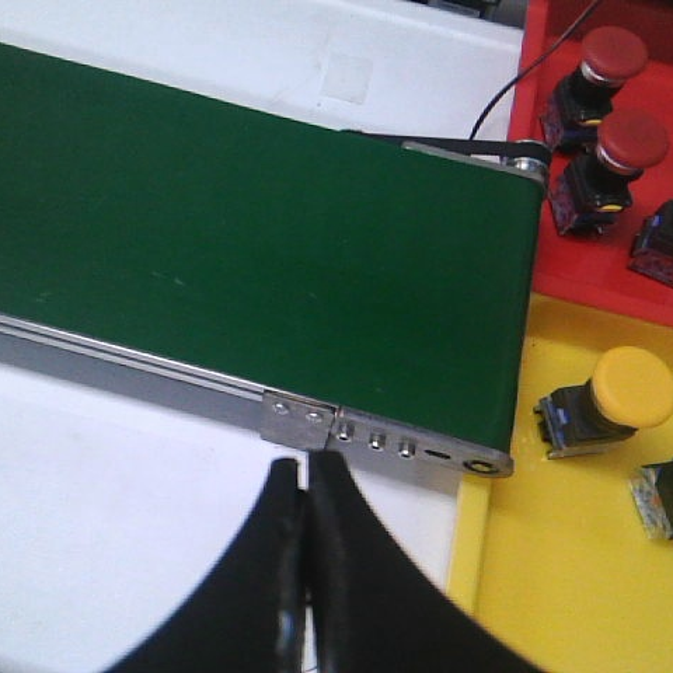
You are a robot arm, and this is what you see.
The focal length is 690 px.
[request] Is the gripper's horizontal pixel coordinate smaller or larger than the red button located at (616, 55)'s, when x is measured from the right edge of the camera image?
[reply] larger
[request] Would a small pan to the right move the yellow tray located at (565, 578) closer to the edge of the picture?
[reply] no
